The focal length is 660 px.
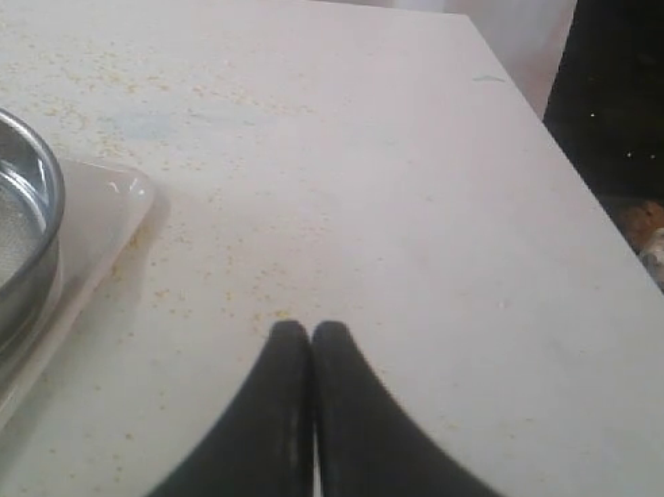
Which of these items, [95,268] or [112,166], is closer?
[95,268]

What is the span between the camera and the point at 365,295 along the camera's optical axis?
0.361 meters

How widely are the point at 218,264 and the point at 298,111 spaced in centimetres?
18.7

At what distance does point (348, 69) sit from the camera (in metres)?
0.578

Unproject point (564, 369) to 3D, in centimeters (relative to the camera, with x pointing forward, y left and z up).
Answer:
(34.5, -11.5, -5.9)

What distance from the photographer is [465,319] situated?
0.360m

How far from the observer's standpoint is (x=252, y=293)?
348 mm

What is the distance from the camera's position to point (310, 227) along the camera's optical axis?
39.8 cm

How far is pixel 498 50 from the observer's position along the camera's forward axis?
2.663ft

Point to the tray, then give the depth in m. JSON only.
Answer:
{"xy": [116, 204], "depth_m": 0.384}

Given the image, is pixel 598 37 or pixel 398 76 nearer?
pixel 398 76

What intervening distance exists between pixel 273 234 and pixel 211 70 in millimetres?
212

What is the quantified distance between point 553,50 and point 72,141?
1.991 feet

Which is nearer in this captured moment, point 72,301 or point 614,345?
point 72,301

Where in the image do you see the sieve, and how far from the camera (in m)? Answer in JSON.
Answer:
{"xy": [29, 176], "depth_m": 0.358}

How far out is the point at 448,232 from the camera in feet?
1.363

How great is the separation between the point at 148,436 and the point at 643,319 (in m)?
0.270

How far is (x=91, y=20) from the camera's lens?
0.572 metres

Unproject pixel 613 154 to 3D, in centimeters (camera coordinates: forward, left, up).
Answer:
(203.4, -83.7, 28.3)
